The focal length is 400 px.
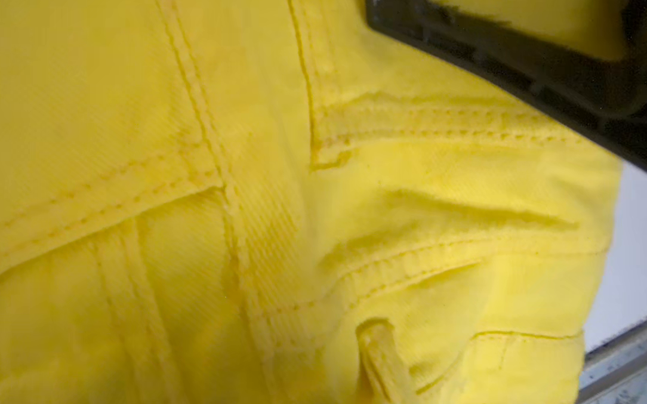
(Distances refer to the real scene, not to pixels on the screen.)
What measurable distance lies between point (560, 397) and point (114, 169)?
0.179 m

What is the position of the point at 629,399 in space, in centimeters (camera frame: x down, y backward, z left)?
(9.5, -23.3, -15.0)

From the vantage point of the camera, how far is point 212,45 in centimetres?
9.5

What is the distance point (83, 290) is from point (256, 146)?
0.168ft

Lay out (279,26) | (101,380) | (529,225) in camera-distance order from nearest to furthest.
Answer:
(101,380), (279,26), (529,225)

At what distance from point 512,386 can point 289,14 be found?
0.141 metres

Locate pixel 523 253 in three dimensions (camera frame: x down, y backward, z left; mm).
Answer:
(15, -137, -58)

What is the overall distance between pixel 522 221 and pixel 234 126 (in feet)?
0.299

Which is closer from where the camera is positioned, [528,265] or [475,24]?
[475,24]

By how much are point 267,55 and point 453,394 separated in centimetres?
11.5

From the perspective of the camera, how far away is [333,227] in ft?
0.354

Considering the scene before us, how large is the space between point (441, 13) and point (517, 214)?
5.9 centimetres

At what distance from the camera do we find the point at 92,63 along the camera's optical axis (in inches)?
3.47

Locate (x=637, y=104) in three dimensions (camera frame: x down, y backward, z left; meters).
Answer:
(-0.020, -0.108, -0.068)

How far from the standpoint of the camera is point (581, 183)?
0.141m

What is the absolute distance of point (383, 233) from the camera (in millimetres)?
115

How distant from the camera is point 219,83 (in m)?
0.094

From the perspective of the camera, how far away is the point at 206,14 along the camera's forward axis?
9.5 centimetres

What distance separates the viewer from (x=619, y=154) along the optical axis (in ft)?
0.381

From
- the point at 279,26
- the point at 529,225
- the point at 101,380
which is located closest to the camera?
the point at 101,380

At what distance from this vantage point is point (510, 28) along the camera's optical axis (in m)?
0.121

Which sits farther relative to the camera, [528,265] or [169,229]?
[528,265]

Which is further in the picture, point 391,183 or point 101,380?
point 391,183
